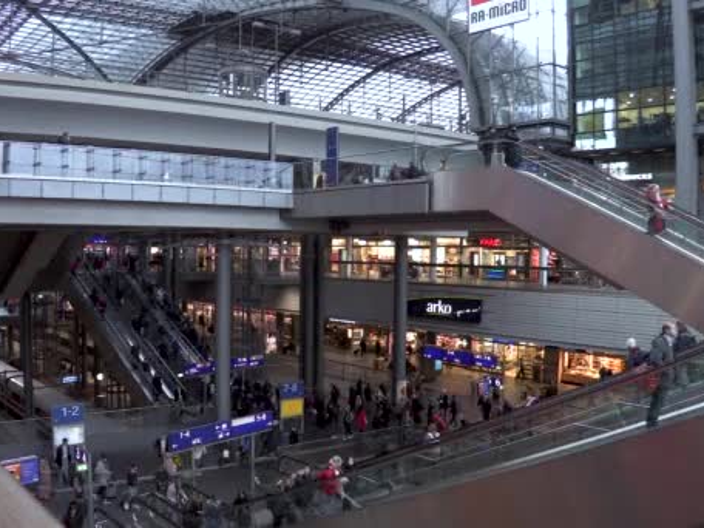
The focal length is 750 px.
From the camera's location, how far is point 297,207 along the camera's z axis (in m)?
19.9

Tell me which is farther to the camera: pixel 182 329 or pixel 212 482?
pixel 182 329

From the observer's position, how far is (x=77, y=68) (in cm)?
5616

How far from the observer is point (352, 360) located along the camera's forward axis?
39.0m

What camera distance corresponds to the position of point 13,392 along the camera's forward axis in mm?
31469

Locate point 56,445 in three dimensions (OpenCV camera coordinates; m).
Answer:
(-6.09, 3.74, 15.17)

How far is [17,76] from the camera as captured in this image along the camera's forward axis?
2243 centimetres

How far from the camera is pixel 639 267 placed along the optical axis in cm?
1163

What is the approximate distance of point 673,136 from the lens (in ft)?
115

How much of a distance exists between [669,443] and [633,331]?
63.1 ft

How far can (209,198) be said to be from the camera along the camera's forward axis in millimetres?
18523

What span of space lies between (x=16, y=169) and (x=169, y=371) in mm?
10403

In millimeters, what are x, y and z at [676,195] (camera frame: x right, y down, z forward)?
(13821, -2927, 32601)

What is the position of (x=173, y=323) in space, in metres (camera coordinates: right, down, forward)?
(-6.48, 2.16, 26.96)

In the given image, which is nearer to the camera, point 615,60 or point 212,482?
point 212,482

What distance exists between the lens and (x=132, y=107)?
25.1 m

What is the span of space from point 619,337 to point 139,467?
16304mm

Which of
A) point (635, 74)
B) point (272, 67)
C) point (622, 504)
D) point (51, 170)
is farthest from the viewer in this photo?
point (272, 67)

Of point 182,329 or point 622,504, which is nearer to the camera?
point 622,504

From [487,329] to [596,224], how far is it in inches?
697

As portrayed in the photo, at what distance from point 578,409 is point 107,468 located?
12.5m

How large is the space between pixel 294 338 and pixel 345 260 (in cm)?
650

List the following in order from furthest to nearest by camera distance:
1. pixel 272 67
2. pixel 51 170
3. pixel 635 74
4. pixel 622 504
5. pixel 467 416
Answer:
pixel 272 67, pixel 635 74, pixel 467 416, pixel 51 170, pixel 622 504
